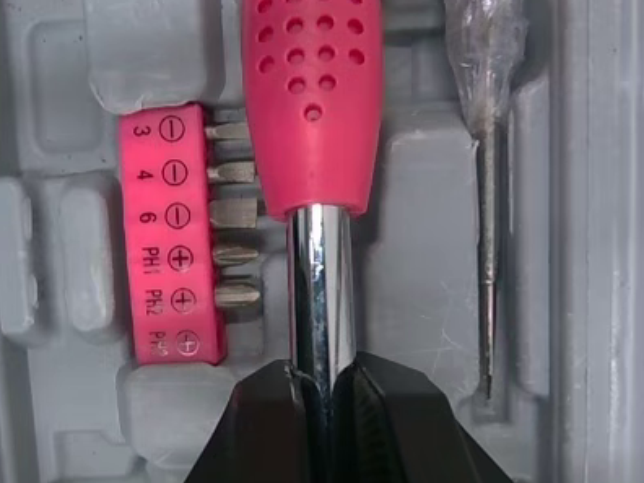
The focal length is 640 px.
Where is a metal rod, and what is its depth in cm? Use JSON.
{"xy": [317, 233], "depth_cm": 9.8}
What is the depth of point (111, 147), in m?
0.13
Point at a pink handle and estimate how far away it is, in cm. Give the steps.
Pixel: (311, 34)
Endpoints: (244, 71), (381, 71)
Apparent size = 381 − 244 = 137 px
Actual size ≈ 2.1 cm
Distance from the camera = focal length × actual size ÷ apparent size = 640 × 2.1 ÷ 137 = 9.8 cm
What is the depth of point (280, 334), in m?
0.12
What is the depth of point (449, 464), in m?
0.07
